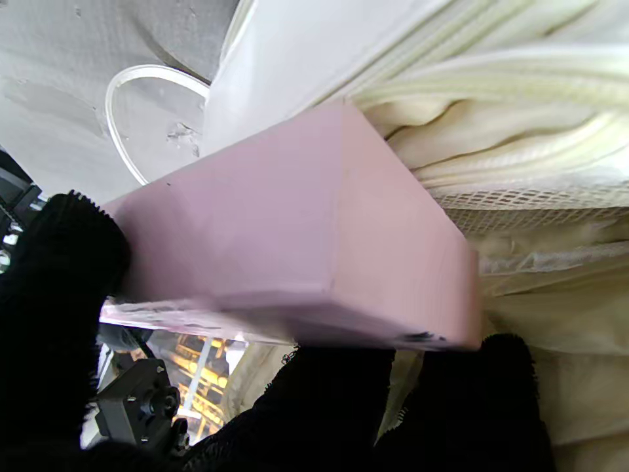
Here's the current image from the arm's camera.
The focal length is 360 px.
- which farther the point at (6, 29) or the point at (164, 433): the point at (6, 29)
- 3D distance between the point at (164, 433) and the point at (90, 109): 29.2 centimeters
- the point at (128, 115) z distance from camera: 32.4 centimeters
